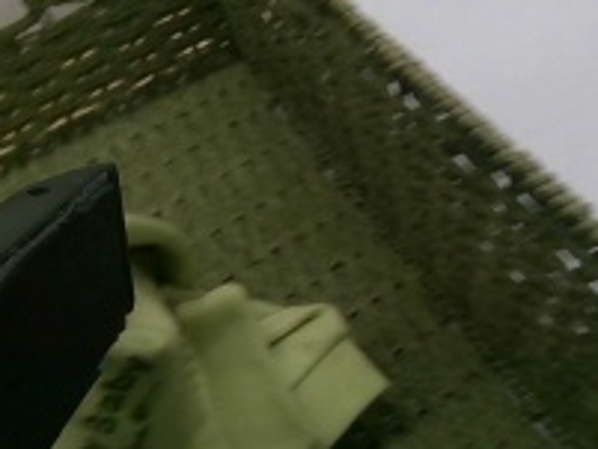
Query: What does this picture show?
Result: A blurry close-up of a woven green basket with a crumpled light green fabric item in it and a dark gripper part at the left edge.
Query: I want the one farther from the camera, the point at (334,376) or the point at (545,126). Format: JSON
Result: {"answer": "point at (545,126)"}
Query: How far off is the point at pixel (206,411) from whoever took this picture in metres? Format: JSON
Result: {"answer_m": 0.201}
Query: how far away is the point at (322,364) from the camera in this shot
Report lengths in metres. Format: JSON
Result: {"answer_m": 0.223}
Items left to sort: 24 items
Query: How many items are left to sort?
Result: There are 24 items left to sort.
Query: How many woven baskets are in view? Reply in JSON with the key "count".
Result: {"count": 1}
Query: Compute the depth difference, the point at (432,399) minus the point at (7,441). Report lengths in metres. Format: JSON
Result: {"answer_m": 0.172}
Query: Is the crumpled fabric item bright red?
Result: No, it is light green.
